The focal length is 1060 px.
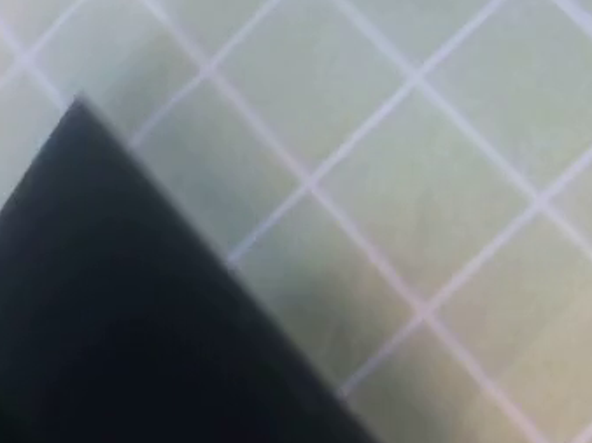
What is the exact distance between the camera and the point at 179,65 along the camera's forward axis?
1.056 ft

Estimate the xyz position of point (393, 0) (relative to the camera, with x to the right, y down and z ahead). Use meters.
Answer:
(0.028, -0.063, 0.301)

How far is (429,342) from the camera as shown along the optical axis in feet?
0.899

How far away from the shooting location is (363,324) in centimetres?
28.2

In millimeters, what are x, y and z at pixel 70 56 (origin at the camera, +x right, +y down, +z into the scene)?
(-70, -51, 337)

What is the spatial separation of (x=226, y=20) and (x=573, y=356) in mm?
143

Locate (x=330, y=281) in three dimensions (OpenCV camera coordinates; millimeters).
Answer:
(9, 16, 288)

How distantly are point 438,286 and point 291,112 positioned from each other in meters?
0.068

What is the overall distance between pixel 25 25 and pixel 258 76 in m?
0.085

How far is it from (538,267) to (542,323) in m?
0.014

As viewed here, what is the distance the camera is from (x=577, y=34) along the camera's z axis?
0.280m

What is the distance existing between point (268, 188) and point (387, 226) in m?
0.038

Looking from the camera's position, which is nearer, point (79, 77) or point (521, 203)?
point (521, 203)

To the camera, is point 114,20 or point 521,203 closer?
point 521,203

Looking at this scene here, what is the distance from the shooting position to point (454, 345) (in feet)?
0.890

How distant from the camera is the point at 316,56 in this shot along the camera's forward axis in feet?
1.004

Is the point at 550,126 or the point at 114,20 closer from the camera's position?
the point at 550,126

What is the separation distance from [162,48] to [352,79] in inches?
2.49

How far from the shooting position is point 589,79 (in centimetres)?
27.5

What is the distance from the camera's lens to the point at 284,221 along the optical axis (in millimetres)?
297

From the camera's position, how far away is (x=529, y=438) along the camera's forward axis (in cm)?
25.9
